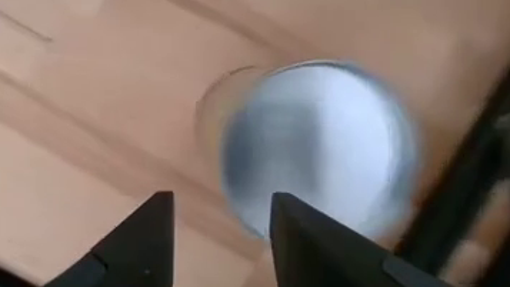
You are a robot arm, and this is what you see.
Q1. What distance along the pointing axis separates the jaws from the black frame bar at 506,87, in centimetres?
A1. 14.0 centimetres

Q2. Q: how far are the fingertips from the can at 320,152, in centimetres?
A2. 5.2 centimetres

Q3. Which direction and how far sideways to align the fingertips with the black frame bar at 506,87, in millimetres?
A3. 158 millimetres right

